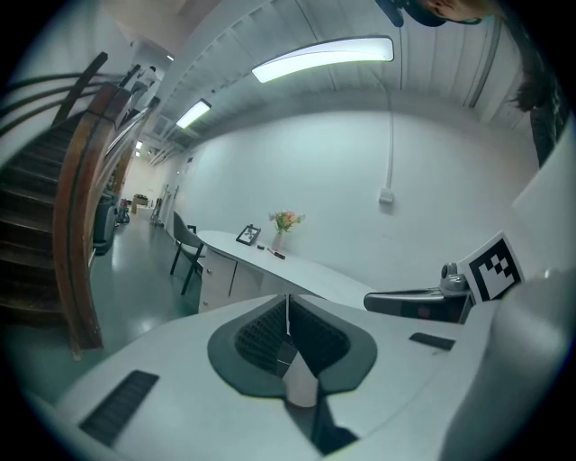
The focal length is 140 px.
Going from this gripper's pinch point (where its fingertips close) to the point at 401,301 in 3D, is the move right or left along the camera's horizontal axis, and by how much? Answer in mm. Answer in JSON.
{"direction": "right", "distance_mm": 120}

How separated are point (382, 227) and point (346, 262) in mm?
352

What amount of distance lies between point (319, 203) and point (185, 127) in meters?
3.11

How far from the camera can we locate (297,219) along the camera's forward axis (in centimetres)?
95.9

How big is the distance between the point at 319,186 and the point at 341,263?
2.067 feet

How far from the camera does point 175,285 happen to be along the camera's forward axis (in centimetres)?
118.6

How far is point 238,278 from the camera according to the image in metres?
0.72

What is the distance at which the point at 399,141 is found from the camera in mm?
813

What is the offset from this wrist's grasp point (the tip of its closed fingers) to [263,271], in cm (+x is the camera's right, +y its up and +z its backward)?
(-11.4, -13.3, -46.5)

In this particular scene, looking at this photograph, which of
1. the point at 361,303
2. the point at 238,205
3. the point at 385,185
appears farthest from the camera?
the point at 238,205

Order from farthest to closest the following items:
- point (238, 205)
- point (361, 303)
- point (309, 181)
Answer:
1. point (238, 205)
2. point (309, 181)
3. point (361, 303)

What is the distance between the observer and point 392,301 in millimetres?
126

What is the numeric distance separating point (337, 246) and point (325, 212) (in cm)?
27.1

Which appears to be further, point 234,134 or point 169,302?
point 234,134

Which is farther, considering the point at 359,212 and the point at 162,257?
the point at 162,257

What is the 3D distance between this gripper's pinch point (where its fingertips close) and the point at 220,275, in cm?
73.2

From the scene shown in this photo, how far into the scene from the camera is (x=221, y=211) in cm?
162.9

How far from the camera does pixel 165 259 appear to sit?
1578 mm

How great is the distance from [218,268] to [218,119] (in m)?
3.06

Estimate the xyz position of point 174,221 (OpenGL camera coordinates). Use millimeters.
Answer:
(-1114, 67, -1112)

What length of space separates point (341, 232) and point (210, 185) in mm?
1976

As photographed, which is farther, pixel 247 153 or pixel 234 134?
pixel 234 134

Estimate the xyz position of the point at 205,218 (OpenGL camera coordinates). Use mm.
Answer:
(-1183, 151, -1795)

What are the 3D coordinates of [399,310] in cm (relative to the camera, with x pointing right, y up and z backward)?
(12.8, -9.3, -11.6)

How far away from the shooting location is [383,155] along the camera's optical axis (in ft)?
2.85

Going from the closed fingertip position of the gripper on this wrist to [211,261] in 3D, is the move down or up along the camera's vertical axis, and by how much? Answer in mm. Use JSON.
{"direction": "down", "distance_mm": 135}

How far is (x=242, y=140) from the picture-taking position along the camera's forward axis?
67.68 inches
